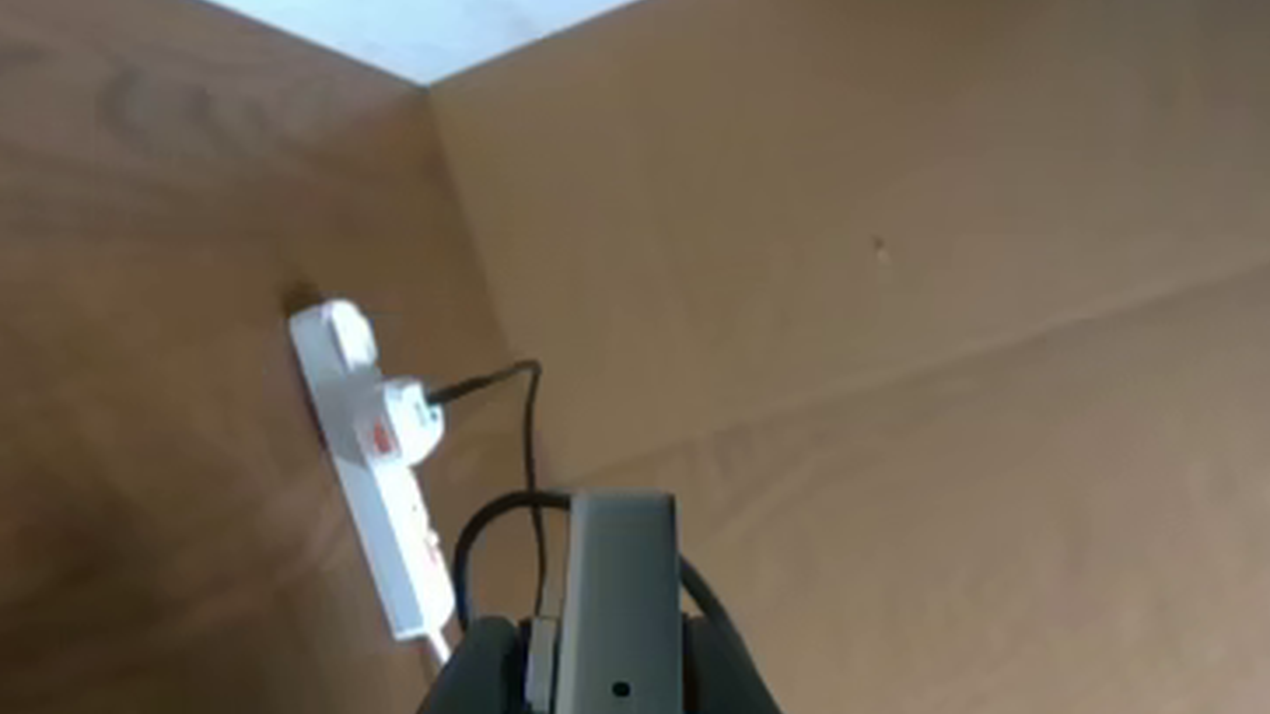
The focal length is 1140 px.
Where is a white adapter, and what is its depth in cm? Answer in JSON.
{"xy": [376, 414], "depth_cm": 65.6}
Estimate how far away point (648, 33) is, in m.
1.061
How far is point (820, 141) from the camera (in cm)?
102.0
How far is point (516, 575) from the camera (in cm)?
91.4
